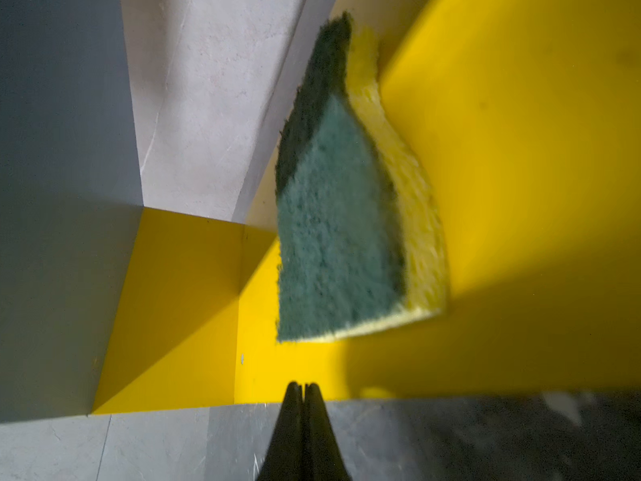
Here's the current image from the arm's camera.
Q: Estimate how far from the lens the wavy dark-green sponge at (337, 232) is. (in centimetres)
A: 8 centimetres
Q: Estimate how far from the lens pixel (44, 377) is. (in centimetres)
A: 13 centimetres
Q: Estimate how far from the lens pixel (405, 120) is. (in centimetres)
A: 9 centimetres
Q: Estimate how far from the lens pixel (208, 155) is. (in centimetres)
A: 46 centimetres
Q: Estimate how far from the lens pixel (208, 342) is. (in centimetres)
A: 27 centimetres
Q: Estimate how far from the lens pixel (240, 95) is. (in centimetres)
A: 37 centimetres
